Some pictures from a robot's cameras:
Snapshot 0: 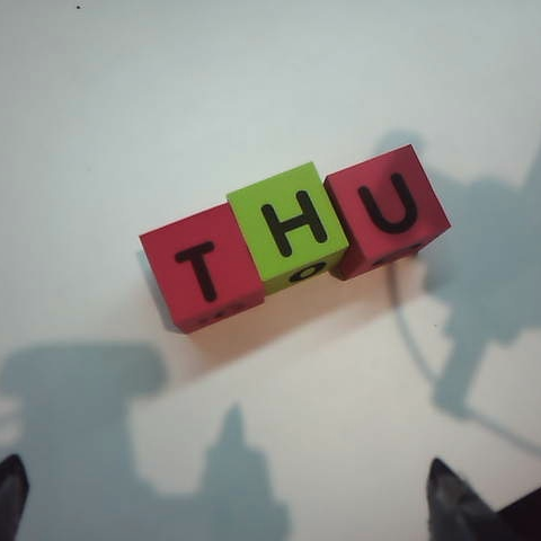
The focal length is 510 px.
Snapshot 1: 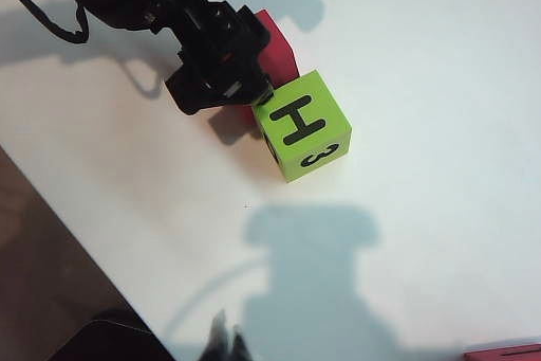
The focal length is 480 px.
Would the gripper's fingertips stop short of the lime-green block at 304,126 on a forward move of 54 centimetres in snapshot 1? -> no
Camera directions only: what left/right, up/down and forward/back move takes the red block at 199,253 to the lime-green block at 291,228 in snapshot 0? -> 4.8 centimetres right / 1.4 centimetres up / 0.5 centimetres forward
